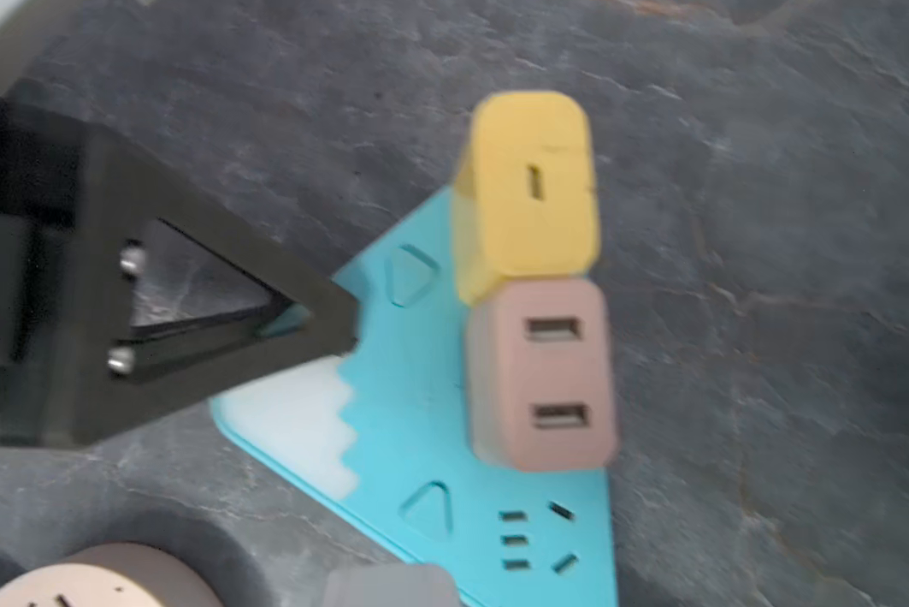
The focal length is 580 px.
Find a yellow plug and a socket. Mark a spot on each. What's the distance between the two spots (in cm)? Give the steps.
Yellow plug: pixel (522, 194), depth ≈ 13.5 cm
Socket: pixel (540, 330), depth ≈ 13.3 cm
Gap across the image ≈ 3.0 cm
Depth gap = 13.5 − 13.3 = 0.2 cm
Straight-line distance = √(gap across the image² + depth gap²) = √(3.0² + 0.2²) = 3.0 cm
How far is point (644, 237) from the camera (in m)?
0.202
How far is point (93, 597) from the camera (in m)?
0.190
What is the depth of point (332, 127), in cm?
22.3
